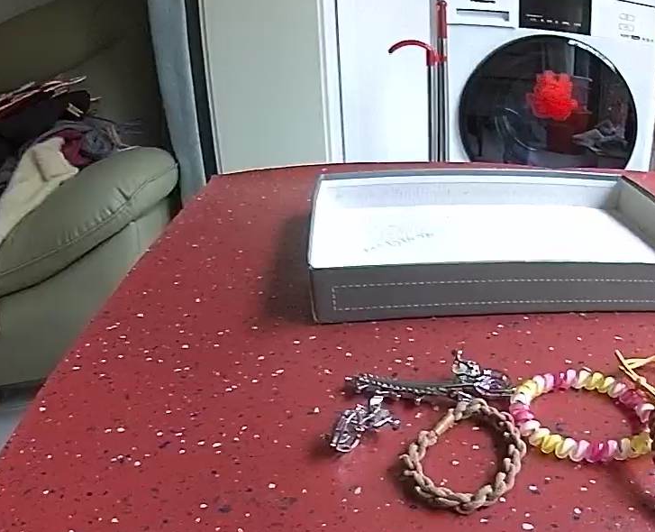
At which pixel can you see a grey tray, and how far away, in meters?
(516, 298), 0.311 meters

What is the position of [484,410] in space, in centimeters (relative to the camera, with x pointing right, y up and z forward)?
(6.9, -6.2, 23.1)

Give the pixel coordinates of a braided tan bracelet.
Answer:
(462,459)

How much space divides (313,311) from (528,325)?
0.407 feet

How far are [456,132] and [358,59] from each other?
1.070ft

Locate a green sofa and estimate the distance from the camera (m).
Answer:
(39, 219), 0.998 m

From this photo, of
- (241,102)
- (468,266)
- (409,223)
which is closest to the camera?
(468,266)

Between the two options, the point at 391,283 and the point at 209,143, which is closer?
the point at 391,283

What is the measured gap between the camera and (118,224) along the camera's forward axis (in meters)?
1.01

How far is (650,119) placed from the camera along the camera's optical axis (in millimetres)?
1331

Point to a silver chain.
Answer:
(418, 390)

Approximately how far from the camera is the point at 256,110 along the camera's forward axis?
1.22m

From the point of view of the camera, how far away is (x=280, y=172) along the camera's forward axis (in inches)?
26.37

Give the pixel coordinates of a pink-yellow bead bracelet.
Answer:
[579,415]

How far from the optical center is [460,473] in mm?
205

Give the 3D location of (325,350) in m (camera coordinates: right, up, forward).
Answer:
(-0.001, -0.045, 0.298)

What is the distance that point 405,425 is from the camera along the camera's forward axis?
236 millimetres

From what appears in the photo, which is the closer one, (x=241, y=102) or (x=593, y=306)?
(x=593, y=306)

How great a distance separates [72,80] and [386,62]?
31.62 inches

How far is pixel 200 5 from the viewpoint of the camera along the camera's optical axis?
1127 mm

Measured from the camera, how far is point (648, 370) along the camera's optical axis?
0.26 meters

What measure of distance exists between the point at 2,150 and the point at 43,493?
1.12m
